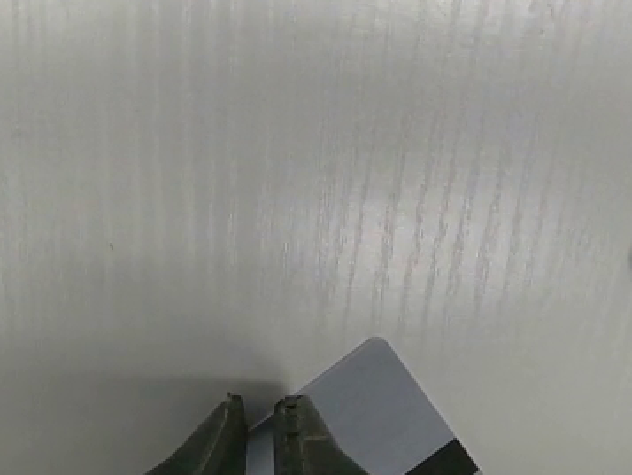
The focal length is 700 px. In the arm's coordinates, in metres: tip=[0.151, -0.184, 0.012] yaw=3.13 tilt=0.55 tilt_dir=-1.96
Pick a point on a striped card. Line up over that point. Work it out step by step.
Striped card: pixel (399, 412)
Going straight down, the gripper lands at: (255, 403)
Gap right in the image ≈ 0.034 m
Gap up in the image ≈ -0.006 m
Image right, in the arm's axes = (cos(yaw), sin(yaw)) = (cos(3.13), sin(3.13)) = (-1.000, 0.012)
Image up, in the arm's axes = (-sin(yaw), cos(yaw)) = (-0.012, -1.000)
Move = gap right × image right + gap up × image up = 0.034 × (-1.000, 0.012) + (-0.006) × (-0.012, -1.000) = (-0.034, 0.006) m
Target = tip + move = (0.151, -0.184) + (-0.034, 0.006) = (0.117, -0.178) m
Distance to move = √((-0.034)² + 0.006²) = 0.035 m
Lined up to begin with (within 0.02 m)? 0.035 ≥ 0.02, so no
